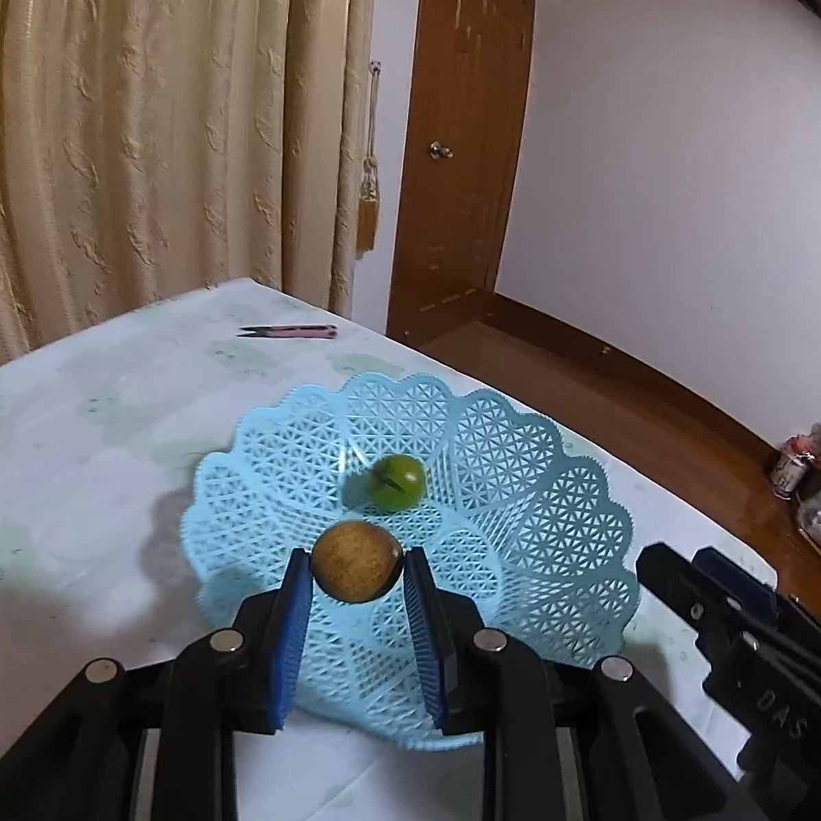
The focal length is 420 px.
A time-of-flight sensor at the camera times light round trips. Which gives the longer round trip: the small brown fruit at (356, 562) or the green fruit at (398, 478)? -> The green fruit.
Would the small brown fruit at (356, 562) need a longer hook than the green fruit at (398, 478) to pull it in to the camera? -> No.
